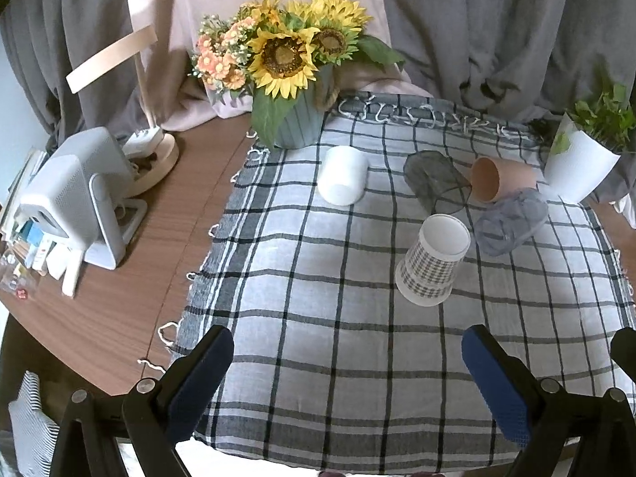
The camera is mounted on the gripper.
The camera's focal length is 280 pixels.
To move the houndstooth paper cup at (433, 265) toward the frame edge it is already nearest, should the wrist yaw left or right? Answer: left
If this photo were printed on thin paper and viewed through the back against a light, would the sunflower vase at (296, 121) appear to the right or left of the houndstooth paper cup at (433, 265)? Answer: right
